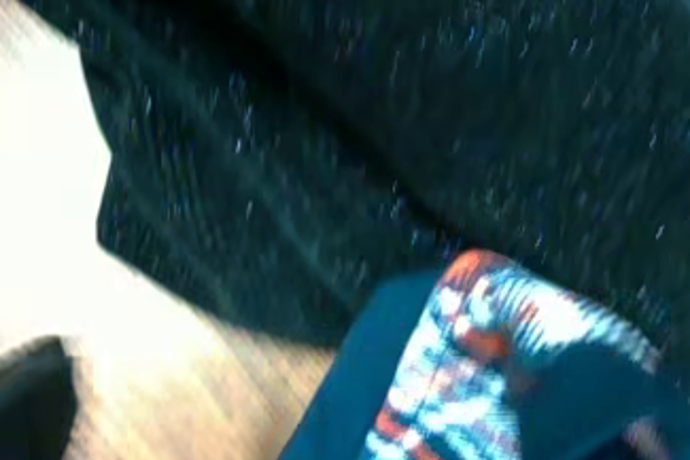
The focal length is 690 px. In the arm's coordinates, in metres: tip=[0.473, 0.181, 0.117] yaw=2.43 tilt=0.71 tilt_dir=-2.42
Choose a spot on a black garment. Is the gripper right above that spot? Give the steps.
Black garment: pixel (444, 43)
Going straight down, the gripper lands at: (354, 337)
Offset right in the picture ≈ 0.014 m
Offset up in the picture ≈ 0.063 m
Picture right, in the arm's axes = (cos(yaw), sin(yaw)) = (cos(2.43), sin(2.43)) = (-0.757, 0.653)
Picture up, in the arm's axes = (-sin(yaw), cos(yaw)) = (-0.653, -0.757)
Move = offset right × picture right + offset up × picture up = 0.014 × (-0.757, 0.653) + 0.063 × (-0.653, -0.757) = (-0.052, -0.039) m
Goal = tip + move = (0.473, 0.181) + (-0.052, -0.039) = (0.421, 0.142) m
Length of the move = √((-0.052)² + (-0.039)²) = 0.065 m
Lined up (within 0.02 m)? 0.065 ≥ 0.02, so no
